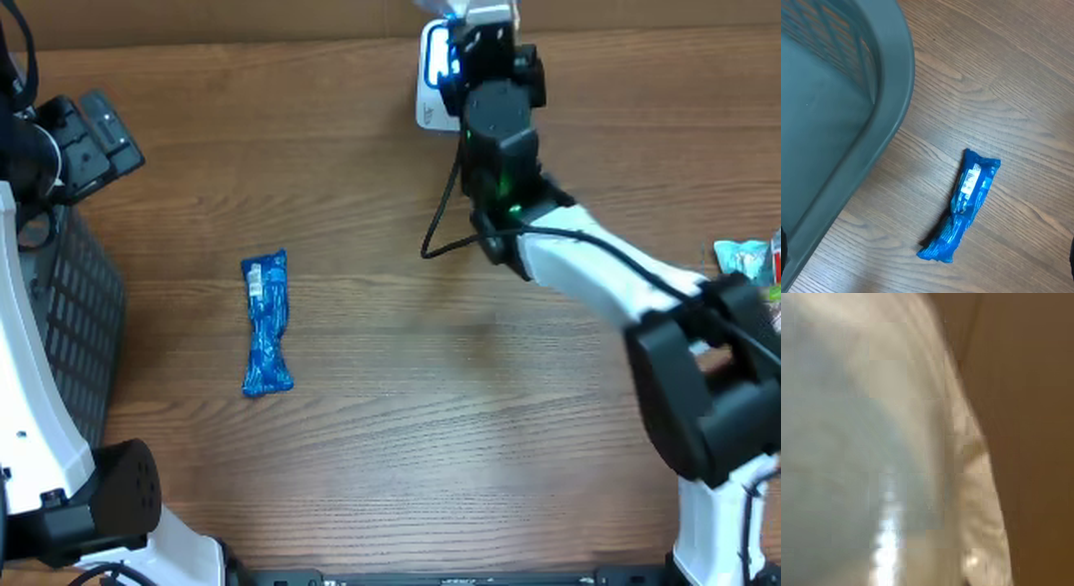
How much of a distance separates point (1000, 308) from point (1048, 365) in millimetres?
57

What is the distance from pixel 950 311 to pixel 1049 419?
0.378 ft

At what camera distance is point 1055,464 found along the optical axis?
318 mm

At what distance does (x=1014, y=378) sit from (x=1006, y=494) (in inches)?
3.93

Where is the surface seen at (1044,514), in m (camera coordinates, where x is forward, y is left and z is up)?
(0.333, -0.104, -0.067)

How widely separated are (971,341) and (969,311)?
0.021 meters

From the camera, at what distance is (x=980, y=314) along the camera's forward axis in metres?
0.278

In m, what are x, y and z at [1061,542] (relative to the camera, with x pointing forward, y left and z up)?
(0.343, -0.124, -0.094)

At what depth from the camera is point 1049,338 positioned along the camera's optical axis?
0.285 meters

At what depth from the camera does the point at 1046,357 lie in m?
0.290

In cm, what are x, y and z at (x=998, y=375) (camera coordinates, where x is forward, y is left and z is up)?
(29.3, -5.4, 4.8)

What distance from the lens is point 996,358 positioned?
0.949ft

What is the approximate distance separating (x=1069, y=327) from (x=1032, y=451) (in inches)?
3.92

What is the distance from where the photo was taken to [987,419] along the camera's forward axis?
0.304m

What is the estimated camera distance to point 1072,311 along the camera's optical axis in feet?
0.918

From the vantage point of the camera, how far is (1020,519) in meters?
0.334

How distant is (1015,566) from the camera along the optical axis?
34.9 centimetres

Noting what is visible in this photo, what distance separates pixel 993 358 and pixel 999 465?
0.289 feet
